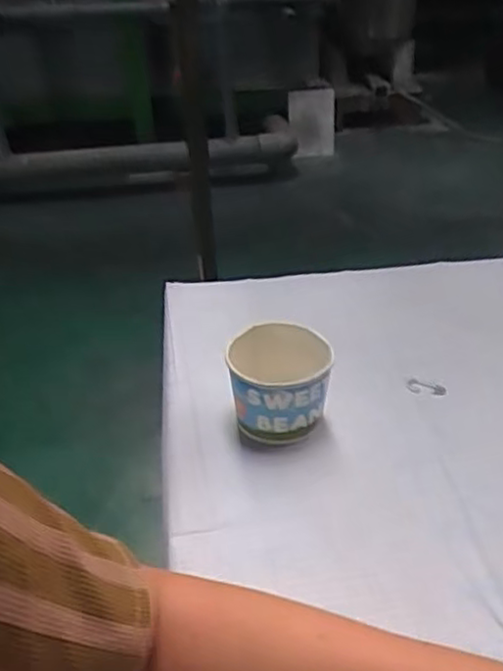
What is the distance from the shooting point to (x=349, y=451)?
59.9 cm

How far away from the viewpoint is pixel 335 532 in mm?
528

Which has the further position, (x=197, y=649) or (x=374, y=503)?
(x=374, y=503)

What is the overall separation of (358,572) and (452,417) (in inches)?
7.70

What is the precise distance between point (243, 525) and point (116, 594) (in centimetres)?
26.2

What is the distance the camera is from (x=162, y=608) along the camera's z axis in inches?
13.21

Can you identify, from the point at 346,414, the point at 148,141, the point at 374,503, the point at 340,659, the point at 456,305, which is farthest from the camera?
the point at 148,141

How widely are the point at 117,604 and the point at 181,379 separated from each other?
0.417 meters

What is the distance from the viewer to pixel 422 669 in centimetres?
32.0

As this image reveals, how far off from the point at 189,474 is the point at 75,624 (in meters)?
0.333

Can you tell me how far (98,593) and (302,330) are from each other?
378mm

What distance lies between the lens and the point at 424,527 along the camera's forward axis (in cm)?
52.9

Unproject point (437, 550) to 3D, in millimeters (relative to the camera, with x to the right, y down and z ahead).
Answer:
(143, 164, 509)

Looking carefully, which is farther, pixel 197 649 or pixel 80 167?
pixel 80 167

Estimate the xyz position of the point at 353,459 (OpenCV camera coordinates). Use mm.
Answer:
(90, 109, 592)

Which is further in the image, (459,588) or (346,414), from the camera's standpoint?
(346,414)

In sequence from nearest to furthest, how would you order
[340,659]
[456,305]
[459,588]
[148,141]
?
[340,659] → [459,588] → [456,305] → [148,141]

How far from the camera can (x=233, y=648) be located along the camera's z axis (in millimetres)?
331

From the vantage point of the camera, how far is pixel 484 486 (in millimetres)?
555

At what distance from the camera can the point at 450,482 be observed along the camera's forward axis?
56.4 cm

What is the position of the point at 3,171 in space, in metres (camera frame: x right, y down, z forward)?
(-0.951, -0.624, 2.708)

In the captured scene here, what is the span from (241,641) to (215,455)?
0.911 feet

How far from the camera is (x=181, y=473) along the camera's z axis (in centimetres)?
58.9
